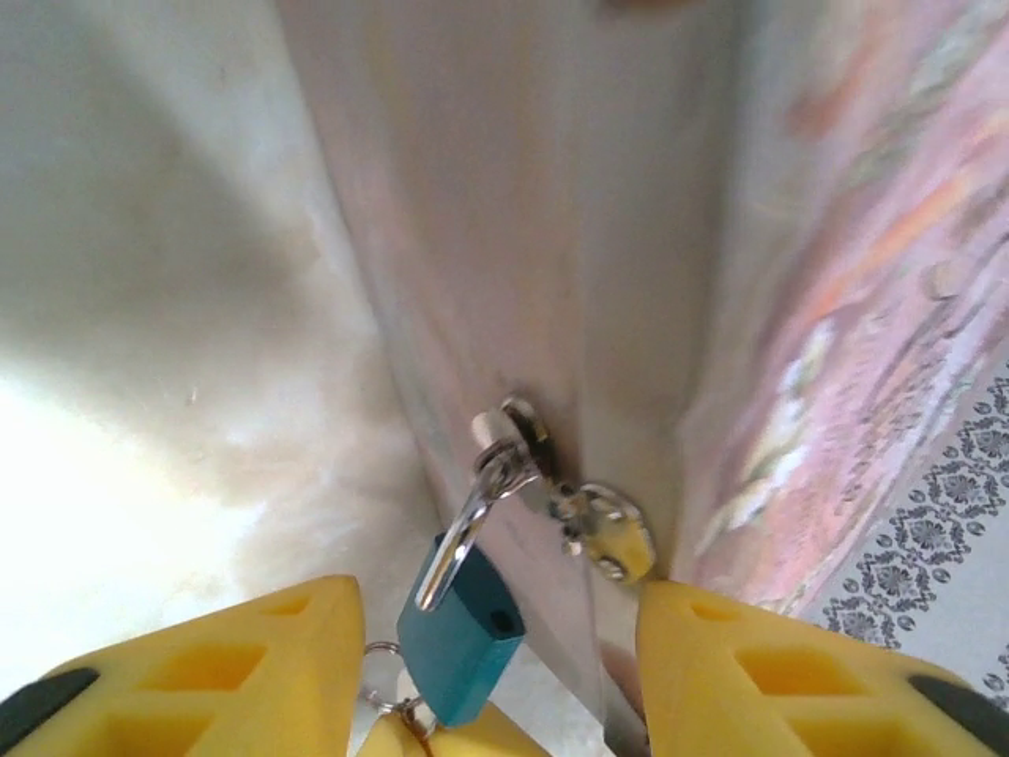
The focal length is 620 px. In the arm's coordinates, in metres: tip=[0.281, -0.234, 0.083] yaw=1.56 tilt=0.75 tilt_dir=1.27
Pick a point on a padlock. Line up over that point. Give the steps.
Padlock: at (461, 644)
Where the gripper would land: (292, 400)
Offset right in the picture ≈ -0.002 m
Offset up in the picture ≈ -0.017 m
Picture right, in the arm's axes = (cos(yaw), sin(yaw)) = (cos(1.56), sin(1.56)) = (0.011, 1.000)
Picture up, in the arm's axes = (-sin(yaw), cos(yaw)) = (-1.000, 0.011)
Move = offset right × picture right + offset up × picture up = -0.002 × (0.011, 1.000) + (-0.017) × (-1.000, 0.011) = (0.017, -0.002) m
New position = tip + move = (0.281, -0.234) + (0.017, -0.002) = (0.298, -0.236) m
Length of the move = √(0.017² + (-0.002)²) = 0.017 m
Already lined up (within 0.02 m)? 0.017 < 0.02, so yes
